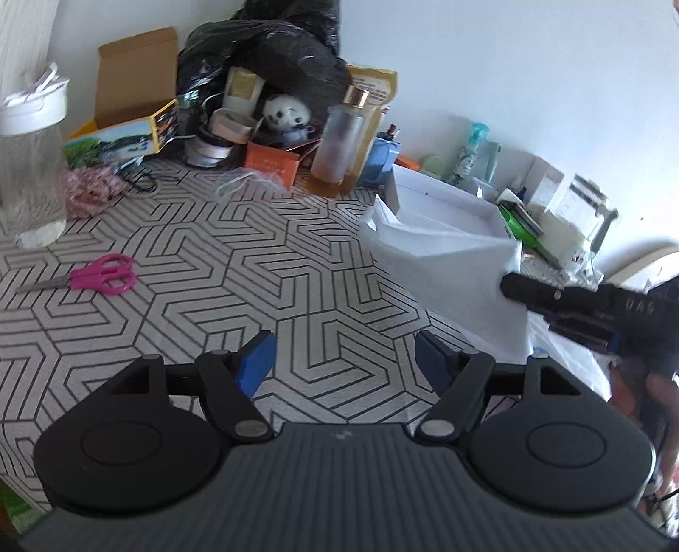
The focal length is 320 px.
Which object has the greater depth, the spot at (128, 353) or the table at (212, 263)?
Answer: My answer is the table at (212, 263).
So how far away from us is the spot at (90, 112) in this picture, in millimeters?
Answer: Its depth is about 462 millimeters.
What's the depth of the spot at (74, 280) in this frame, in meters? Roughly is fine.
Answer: The spot at (74, 280) sits about 0.21 meters away.
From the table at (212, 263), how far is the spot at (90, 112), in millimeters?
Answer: The distance is about 552 millimeters.
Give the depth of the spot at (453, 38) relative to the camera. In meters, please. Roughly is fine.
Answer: Around 0.54 meters.
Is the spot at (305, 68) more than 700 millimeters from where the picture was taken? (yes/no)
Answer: no
